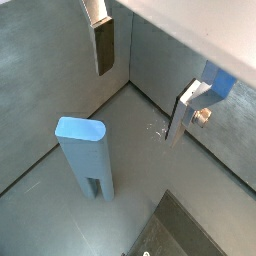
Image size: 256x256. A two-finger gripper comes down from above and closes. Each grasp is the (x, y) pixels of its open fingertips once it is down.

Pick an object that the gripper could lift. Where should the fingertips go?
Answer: [[60, 177], [105, 123]]

